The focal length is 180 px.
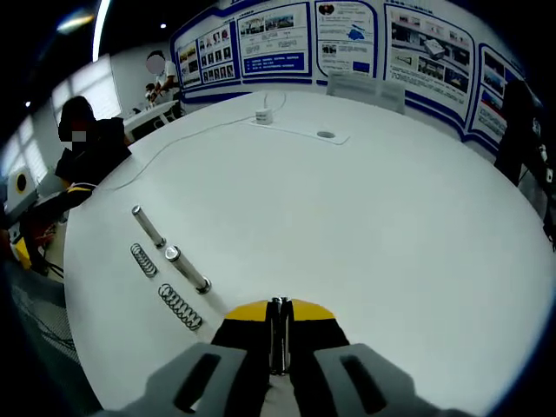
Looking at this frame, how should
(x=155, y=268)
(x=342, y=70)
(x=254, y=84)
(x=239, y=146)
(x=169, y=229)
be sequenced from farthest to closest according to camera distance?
(x=254, y=84)
(x=342, y=70)
(x=239, y=146)
(x=169, y=229)
(x=155, y=268)

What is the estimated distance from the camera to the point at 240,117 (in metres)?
0.501

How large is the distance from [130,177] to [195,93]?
13.290ft

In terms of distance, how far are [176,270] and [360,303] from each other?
0.176 m

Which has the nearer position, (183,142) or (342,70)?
(183,142)

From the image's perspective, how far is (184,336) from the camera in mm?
113

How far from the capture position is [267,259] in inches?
6.60

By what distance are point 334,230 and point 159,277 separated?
192mm

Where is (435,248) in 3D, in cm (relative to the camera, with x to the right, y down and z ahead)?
(18.2, 3.9, 15.7)

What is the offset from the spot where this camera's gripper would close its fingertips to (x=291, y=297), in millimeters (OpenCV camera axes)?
(4, 6, 15)

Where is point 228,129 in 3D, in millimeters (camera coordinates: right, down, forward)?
(-138, -222, 426)

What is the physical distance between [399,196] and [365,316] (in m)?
0.176

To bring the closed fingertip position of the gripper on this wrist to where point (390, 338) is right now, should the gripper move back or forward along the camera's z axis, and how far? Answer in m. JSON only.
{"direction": "back", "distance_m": 0.021}

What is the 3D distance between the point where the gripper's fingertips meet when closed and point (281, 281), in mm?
27

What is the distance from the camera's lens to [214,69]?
90.45 inches

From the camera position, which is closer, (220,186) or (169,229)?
(169,229)

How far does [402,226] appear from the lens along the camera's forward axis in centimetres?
18.4

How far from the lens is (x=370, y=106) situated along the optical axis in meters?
0.651

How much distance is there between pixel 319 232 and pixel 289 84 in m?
2.411

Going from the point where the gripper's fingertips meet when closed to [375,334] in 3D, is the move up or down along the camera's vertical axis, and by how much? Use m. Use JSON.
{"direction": "down", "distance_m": 0.034}

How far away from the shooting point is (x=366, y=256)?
6.38 inches

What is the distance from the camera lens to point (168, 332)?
0.114 meters

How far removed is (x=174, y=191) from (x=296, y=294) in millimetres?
236

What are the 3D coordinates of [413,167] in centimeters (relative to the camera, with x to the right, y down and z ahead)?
(25.5, -9.3, 27.9)

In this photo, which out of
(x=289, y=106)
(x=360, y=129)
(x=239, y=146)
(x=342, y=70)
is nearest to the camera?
(x=239, y=146)

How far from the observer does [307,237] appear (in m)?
0.183

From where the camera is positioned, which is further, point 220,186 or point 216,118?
point 216,118
